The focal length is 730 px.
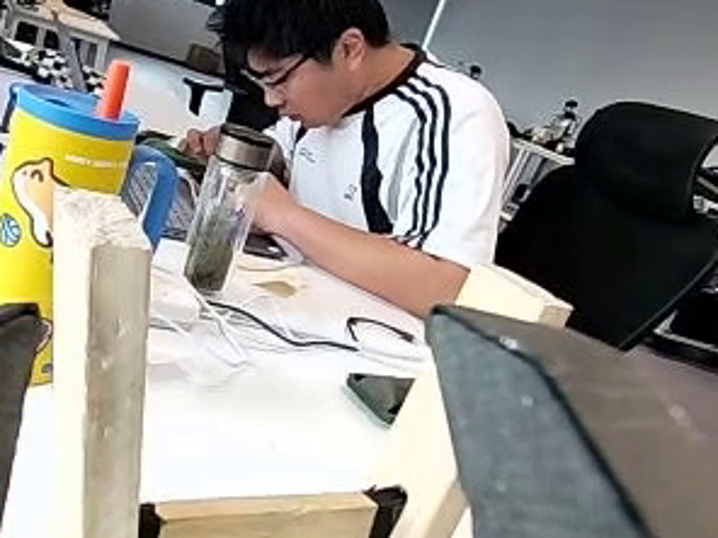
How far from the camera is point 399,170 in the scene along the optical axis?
3.373 ft

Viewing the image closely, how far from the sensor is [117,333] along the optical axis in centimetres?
13.8

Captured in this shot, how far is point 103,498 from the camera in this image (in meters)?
0.15

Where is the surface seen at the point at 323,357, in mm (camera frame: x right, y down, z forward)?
(-36, 89, 741)

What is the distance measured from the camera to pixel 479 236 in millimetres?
974

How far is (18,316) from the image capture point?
0.09m

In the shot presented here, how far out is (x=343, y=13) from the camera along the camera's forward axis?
1018 millimetres

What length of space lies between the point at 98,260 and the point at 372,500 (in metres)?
0.10

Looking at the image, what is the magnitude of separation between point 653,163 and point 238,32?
629mm

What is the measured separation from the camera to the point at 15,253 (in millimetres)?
456

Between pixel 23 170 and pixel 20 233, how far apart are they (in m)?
0.04

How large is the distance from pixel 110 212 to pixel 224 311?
23.26 inches

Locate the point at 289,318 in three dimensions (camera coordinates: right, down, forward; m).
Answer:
(-0.076, 0.055, 0.800)

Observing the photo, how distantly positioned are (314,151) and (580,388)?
3.682 feet

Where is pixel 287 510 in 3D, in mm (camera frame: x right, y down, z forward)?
(-18, 60, 181)

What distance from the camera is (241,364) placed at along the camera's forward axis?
65.8 centimetres

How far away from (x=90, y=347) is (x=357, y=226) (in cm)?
87.3

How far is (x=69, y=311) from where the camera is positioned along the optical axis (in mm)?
143
